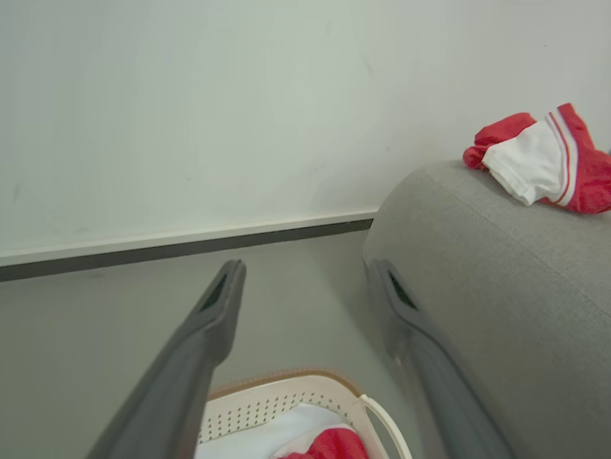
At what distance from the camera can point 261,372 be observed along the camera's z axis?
541 millimetres

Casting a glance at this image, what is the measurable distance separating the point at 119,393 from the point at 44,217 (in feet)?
1.141

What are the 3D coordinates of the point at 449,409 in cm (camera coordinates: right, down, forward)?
(2.8, 3.5, 5.9)

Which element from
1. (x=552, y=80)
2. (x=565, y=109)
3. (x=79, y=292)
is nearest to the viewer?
(x=565, y=109)

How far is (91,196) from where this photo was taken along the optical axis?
22.15 inches

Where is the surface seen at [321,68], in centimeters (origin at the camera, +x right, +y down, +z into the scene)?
(3.0, -30.8, 60.7)

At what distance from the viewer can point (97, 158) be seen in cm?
53.0

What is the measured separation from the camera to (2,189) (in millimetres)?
491

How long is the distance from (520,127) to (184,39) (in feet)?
1.800

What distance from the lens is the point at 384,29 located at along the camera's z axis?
61.1cm

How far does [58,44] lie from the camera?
0.421 meters

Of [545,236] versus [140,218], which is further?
[140,218]

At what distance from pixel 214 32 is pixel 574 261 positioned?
23.84 inches

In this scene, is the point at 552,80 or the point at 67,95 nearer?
the point at 67,95

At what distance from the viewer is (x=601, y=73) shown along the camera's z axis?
97.4 cm

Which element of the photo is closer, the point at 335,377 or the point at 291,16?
the point at 335,377

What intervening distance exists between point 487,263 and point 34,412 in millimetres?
689

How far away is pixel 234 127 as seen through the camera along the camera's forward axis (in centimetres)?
60.3

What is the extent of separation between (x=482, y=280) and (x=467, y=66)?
574mm

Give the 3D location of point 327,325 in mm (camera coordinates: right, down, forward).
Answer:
(47, 204, 652)

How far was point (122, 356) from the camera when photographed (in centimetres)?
51.3

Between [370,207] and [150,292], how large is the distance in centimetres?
61.7

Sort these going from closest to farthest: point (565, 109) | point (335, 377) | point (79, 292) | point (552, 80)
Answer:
point (335, 377), point (565, 109), point (79, 292), point (552, 80)
